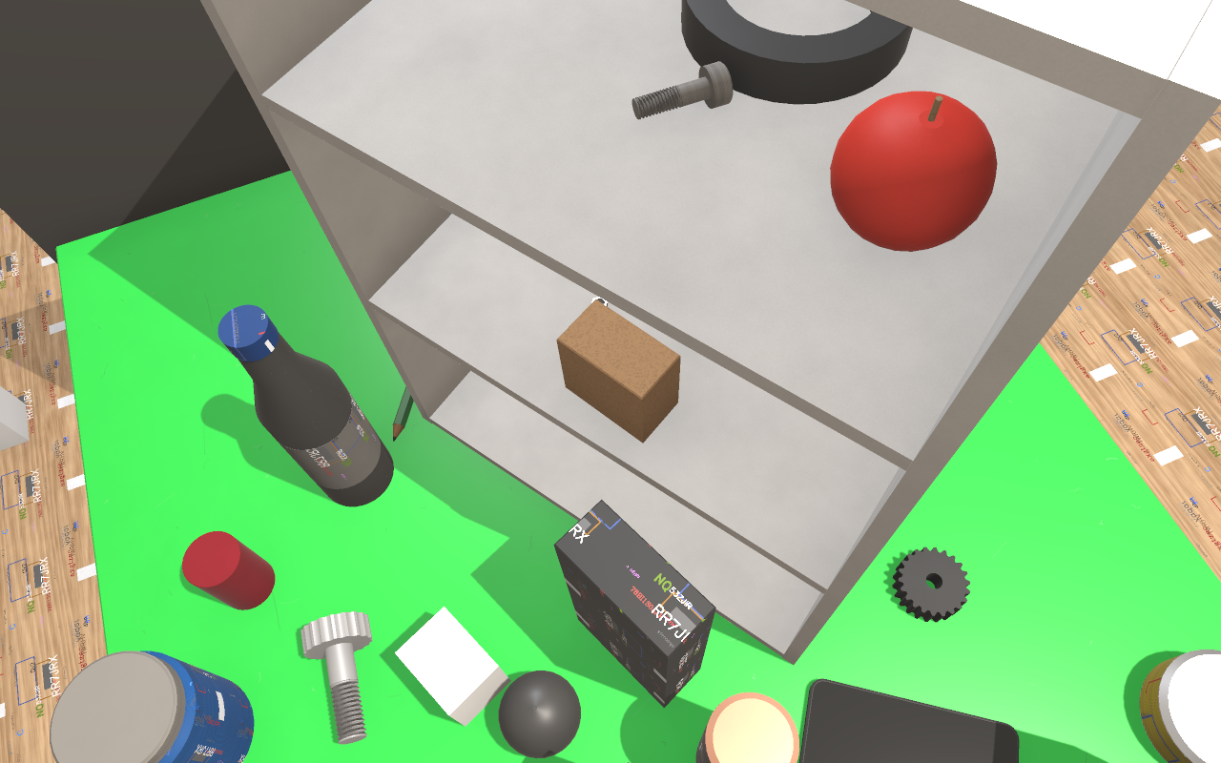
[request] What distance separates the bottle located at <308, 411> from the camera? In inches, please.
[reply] 22.9 in
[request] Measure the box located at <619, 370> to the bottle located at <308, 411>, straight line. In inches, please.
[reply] 9.1 in
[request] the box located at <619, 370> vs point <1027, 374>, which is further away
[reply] point <1027, 374>
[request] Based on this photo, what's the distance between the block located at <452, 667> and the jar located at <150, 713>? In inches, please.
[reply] 7.2 in
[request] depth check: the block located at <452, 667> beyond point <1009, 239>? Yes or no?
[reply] yes
